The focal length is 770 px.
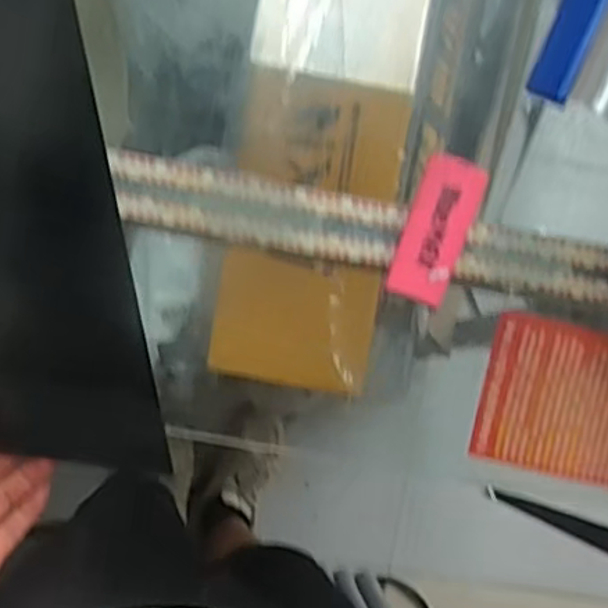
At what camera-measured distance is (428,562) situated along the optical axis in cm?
137.9

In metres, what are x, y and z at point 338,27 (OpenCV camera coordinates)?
(0.035, -0.286, 0.857)

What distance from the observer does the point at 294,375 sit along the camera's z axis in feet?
2.849

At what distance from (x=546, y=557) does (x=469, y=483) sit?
0.616 ft

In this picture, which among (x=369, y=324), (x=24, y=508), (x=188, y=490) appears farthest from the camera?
(x=188, y=490)

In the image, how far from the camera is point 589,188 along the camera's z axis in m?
1.634

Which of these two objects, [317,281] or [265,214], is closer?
[265,214]

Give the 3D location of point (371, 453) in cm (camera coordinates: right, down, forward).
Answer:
(12.0, 26.7, 135.4)

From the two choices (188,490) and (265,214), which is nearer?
(265,214)

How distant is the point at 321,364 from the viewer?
0.854 metres

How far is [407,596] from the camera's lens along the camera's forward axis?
137.2cm

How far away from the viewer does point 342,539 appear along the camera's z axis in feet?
4.495

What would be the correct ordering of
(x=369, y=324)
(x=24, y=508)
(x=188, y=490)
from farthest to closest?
(x=188, y=490) > (x=369, y=324) > (x=24, y=508)

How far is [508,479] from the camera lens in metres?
1.332

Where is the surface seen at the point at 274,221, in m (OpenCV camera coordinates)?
(-0.019, -0.051, 0.505)

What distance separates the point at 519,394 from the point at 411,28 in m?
0.478

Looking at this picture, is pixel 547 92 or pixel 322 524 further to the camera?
pixel 322 524

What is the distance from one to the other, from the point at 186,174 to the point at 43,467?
209 millimetres

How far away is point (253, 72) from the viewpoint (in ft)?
2.823

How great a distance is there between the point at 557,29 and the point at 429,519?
1032mm

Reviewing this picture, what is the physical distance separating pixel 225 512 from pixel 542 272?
87.4cm

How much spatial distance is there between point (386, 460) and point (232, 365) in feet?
1.839

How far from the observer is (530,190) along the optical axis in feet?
5.624
